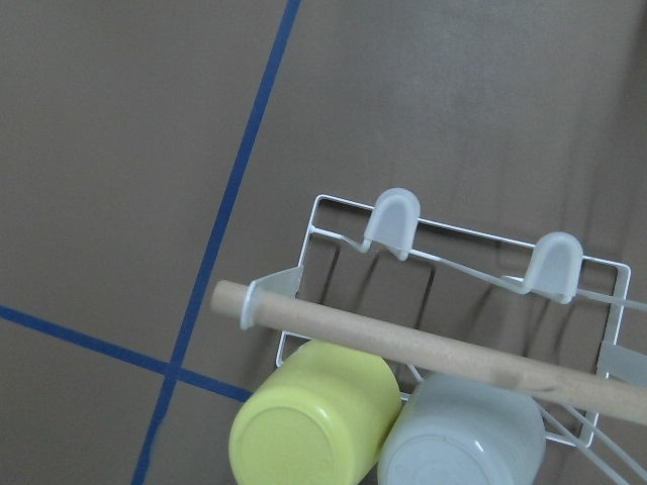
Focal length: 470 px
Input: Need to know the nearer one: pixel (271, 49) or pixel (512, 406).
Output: Looking at pixel (271, 49) and pixel (512, 406), what sits nearer the lens is pixel (512, 406).
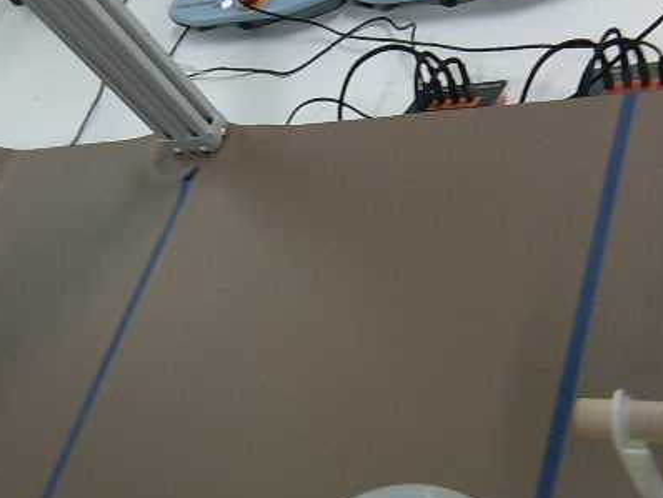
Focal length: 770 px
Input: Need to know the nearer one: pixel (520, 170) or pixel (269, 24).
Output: Looking at pixel (520, 170) and pixel (269, 24), what sits nearer the lens is pixel (520, 170).
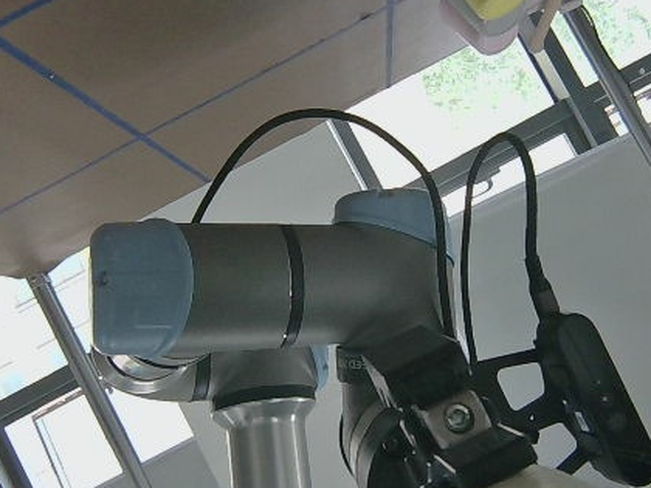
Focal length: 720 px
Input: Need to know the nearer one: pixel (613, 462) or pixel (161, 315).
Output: Looking at pixel (613, 462) and pixel (161, 315), what sits nearer the lens is pixel (613, 462).
